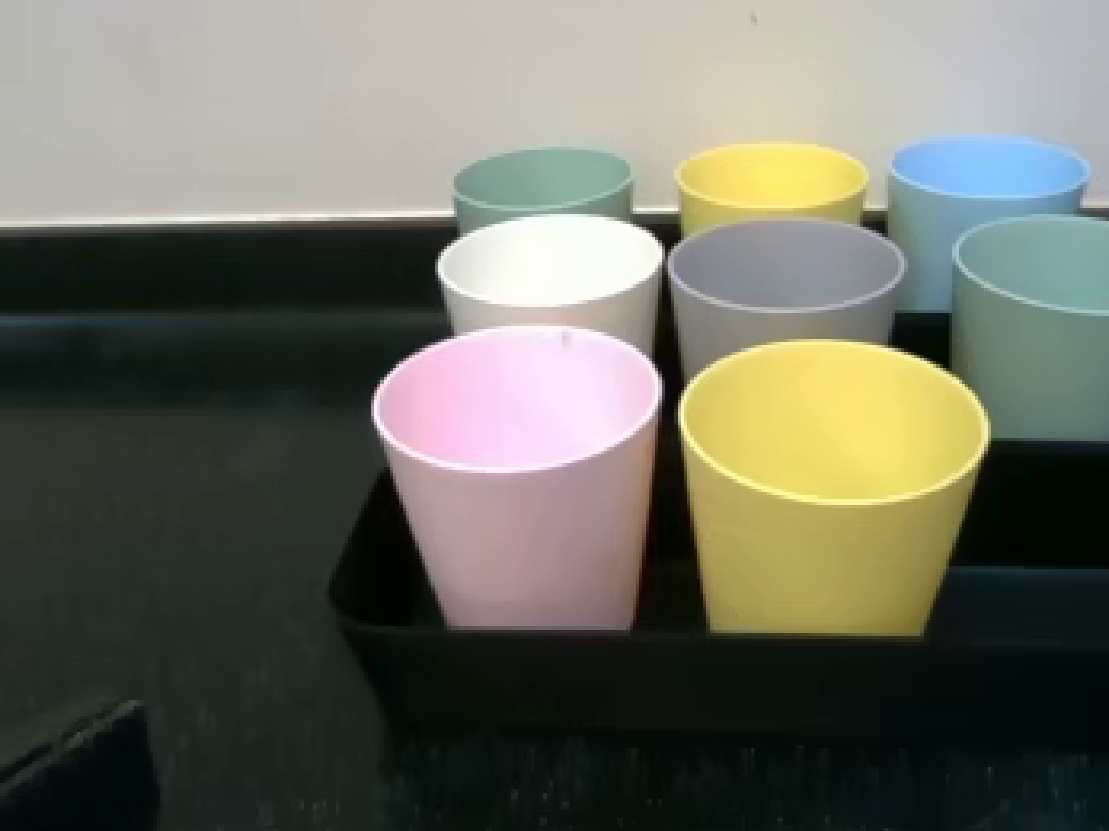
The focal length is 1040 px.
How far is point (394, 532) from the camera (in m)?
0.325
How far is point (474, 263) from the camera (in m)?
0.368
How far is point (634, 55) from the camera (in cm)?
46.0
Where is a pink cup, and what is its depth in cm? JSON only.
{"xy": [519, 481], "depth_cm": 24.8}
